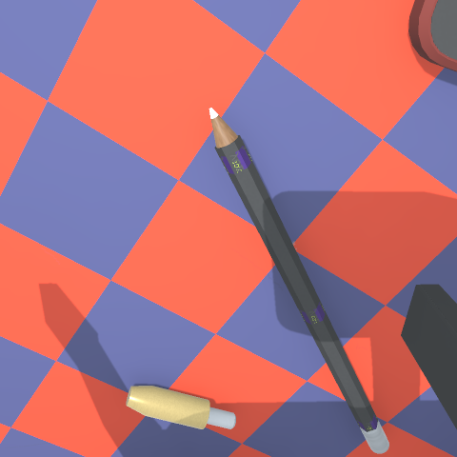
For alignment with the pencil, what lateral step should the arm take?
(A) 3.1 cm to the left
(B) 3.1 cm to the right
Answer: (B)
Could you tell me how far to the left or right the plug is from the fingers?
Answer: 0.4 cm to the left
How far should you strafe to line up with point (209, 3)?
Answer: 0.5 cm to the right
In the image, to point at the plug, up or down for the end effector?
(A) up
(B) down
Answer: (B)
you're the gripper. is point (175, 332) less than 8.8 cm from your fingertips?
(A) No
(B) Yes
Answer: (B)
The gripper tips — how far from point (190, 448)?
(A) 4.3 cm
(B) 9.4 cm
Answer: (B)
